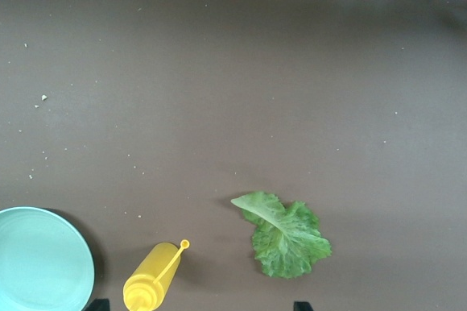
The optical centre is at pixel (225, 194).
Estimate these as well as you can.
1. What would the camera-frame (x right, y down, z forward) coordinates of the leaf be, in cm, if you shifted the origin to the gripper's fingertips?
(10.7, 1.5, 30.9)
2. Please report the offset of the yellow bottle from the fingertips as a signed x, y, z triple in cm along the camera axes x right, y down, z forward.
(-7.8, 4.6, 18.2)
